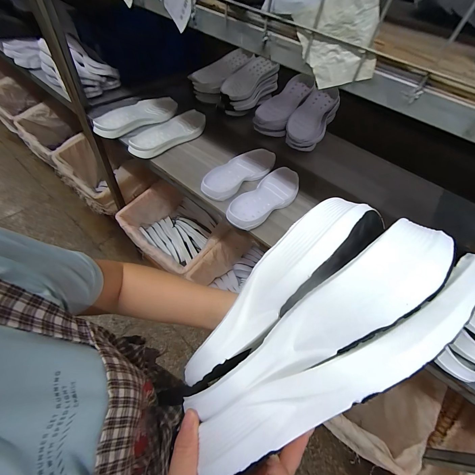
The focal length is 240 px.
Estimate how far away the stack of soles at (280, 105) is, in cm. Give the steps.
Endpoints: (301, 73), (263, 134)
Actual span: about 26.6 cm
Apparent span = sqrt((301 - 263)^2 + (134 - 73)^2) = 72 px
Depth = focal length * actual span / apparent span = 240 * 26.6 / 72 = 88.7 cm
